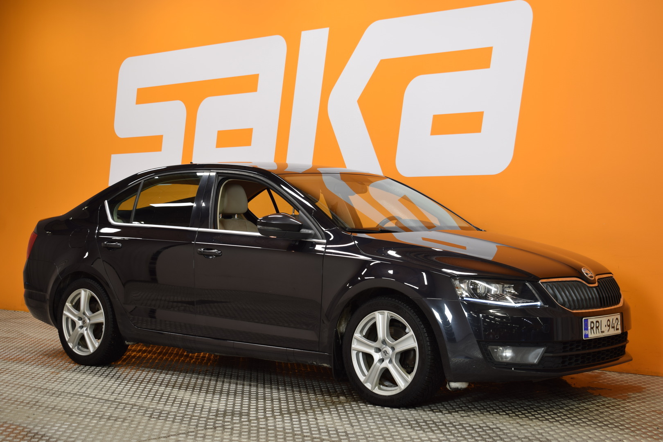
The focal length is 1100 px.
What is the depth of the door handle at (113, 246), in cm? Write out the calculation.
Edges: (101, 244), (122, 245)
Real span ~ 14.1 cm
Span in pixels = sqrt((122 - 101)**2 + (245 - 244)**2) = 21 px
Distance from the camera = focal length * real span / span in pixels = 1100 * 14.1 / 21 = 738.6 cm
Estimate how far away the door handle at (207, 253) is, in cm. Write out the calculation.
Edges: (196, 252), (222, 254)
Real span ~ 15.9 cm
Span in pixels = sqrt((222 - 196)**2 + (254 - 252)**2) = 26 px
Distance from the camera = focal length * real span / span in pixels = 1100 * 15.9 / 26 = 672.7 cm
